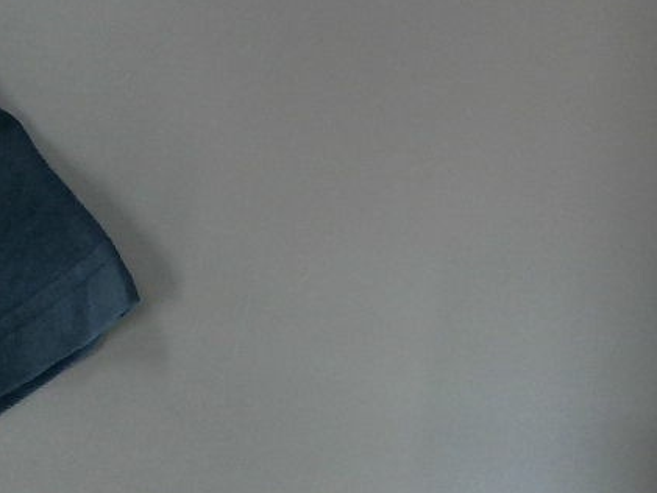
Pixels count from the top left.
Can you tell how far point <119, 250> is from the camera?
It's roughly 10.8 inches from the lens.

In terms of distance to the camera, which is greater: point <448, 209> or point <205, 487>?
Point <448, 209> is further.

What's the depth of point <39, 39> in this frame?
Close to 11.3 inches.

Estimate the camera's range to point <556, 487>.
10.9 inches from the camera.

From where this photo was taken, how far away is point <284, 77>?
Maybe 11.8 inches.

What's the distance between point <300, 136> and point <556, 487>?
6.7 inches

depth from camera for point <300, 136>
11.6 inches, roughly.

